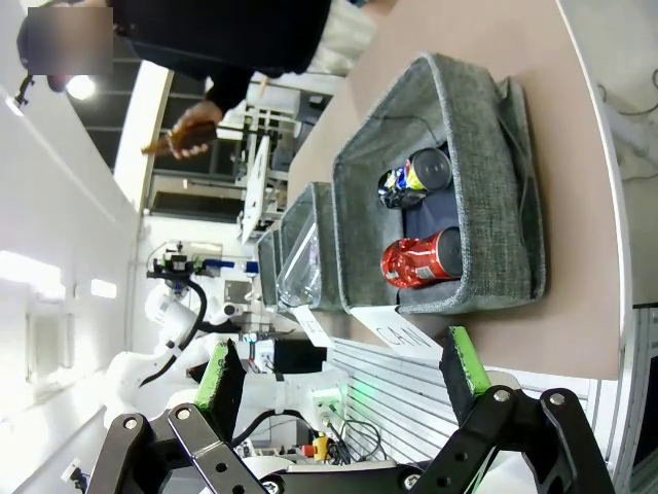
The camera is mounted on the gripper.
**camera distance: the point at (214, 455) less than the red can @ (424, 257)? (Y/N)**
Y

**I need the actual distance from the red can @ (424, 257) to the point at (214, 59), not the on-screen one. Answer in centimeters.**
roughly 68.7 centimeters

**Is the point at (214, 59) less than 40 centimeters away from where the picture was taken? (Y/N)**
N

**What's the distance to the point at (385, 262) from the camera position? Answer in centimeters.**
roughly 45.5 centimeters

